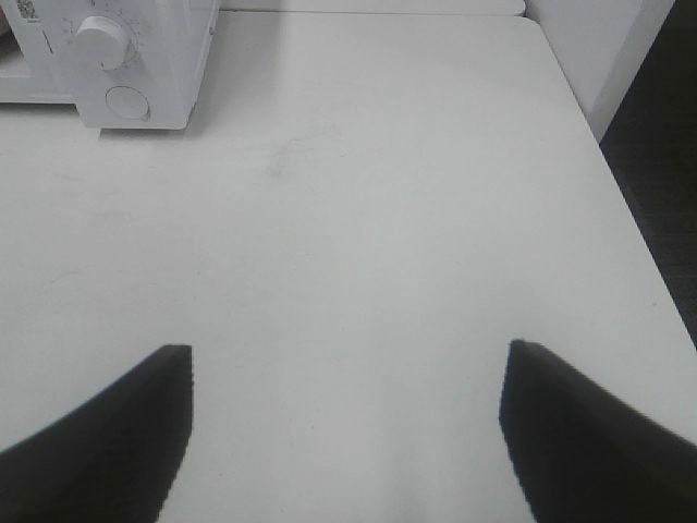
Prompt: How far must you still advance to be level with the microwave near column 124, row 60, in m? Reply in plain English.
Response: The microwave near column 124, row 60 lies ahead of the gripper tips, along the gripper axis, by 0.364 m.

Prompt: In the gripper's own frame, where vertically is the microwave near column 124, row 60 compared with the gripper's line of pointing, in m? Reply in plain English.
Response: In the gripper's frame, the microwave near column 124, row 60 sits relative to its pointing line, up or down, at 0.050 m up.

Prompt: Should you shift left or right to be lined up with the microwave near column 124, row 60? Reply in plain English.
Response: Relative to my fingers, the microwave near column 124, row 60 is on my left.

